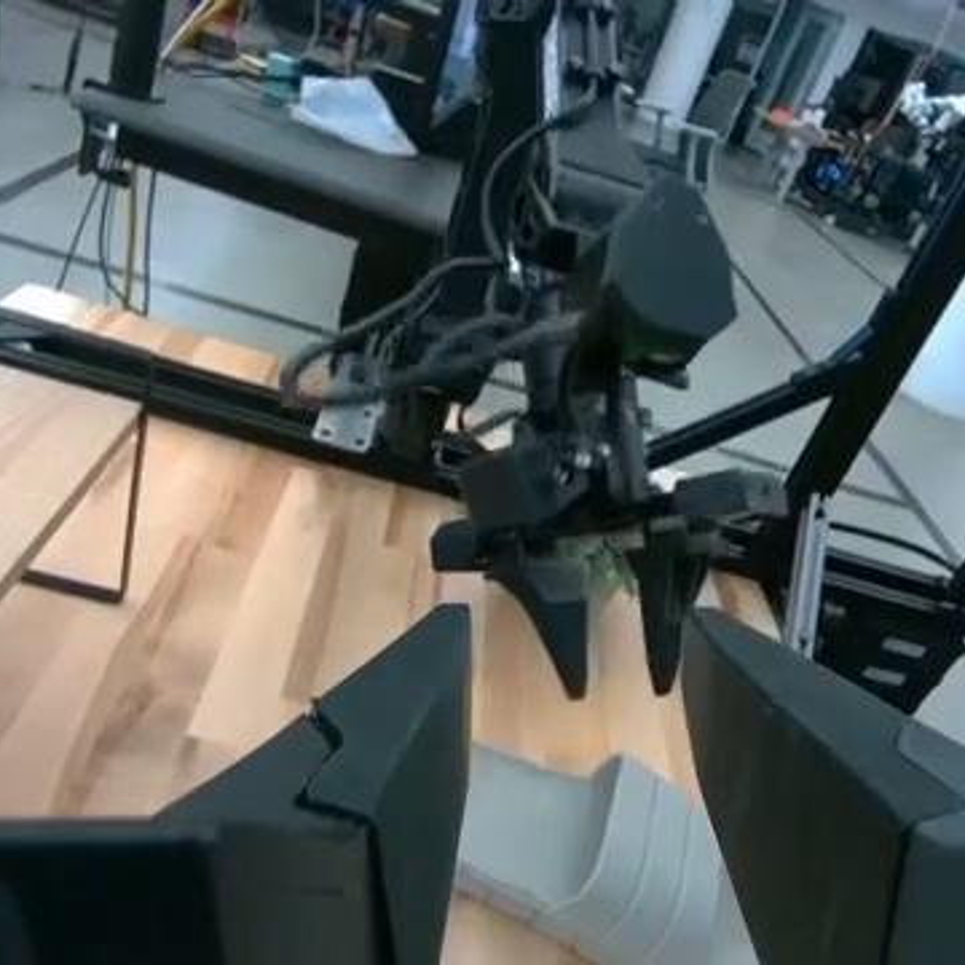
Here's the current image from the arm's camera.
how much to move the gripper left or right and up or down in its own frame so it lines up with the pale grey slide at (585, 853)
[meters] 0.036 meters right and 0.296 meters down
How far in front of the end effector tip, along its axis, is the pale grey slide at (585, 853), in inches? 11.2 inches
